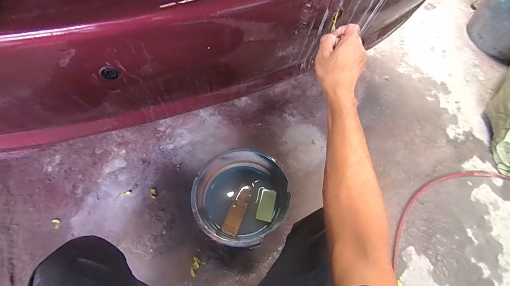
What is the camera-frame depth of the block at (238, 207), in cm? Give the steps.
Opposite edges: (247, 184), (227, 234)
Real size across the view ≈ 17.0 cm
Size in pixels = √((247 − 227)² + (234 − 184)²) = 54 px
Focal length ≈ 220 px
Depth = focal length × real size ÷ size in pixels = 220 × 17.0 ÷ 54 = 69.3 cm
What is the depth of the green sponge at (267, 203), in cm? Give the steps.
Opposite edges: (267, 189), (264, 221)
Real size across the view ≈ 10.4 cm
Size in pixels = √((267 − 264)² + (221 − 189)²) = 32 px
Depth = focal length × real size ÷ size in pixels = 220 × 10.4 ÷ 32 = 71.5 cm
